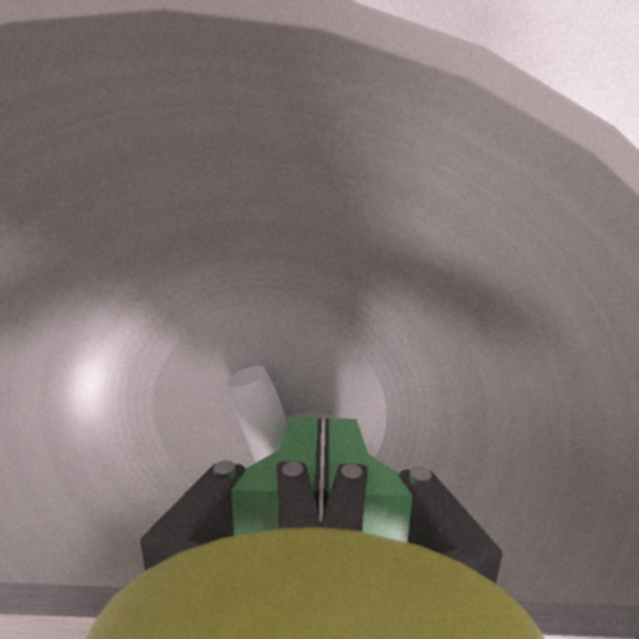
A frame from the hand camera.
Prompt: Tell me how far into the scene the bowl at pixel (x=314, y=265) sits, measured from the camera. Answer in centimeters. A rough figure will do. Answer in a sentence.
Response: Looking through the camera, the bowl at pixel (x=314, y=265) is about 11 cm away.

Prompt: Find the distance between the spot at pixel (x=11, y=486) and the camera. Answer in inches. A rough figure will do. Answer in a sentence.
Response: Along the camera's viewing axis, the spot at pixel (x=11, y=486) is 4 in out.

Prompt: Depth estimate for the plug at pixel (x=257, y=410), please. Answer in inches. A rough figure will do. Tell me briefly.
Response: The plug at pixel (x=257, y=410) sits 4 in from the camera.

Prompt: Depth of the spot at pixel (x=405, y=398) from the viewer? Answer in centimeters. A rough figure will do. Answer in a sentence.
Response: The spot at pixel (x=405, y=398) lies at roughly 12 cm from the camera.

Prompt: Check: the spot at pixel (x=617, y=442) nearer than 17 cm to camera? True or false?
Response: True.

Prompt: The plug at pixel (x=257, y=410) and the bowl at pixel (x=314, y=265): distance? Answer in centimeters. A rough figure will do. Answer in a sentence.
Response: The bowl at pixel (x=314, y=265) lies at a distance from the plug at pixel (x=257, y=410) of about 4 cm.

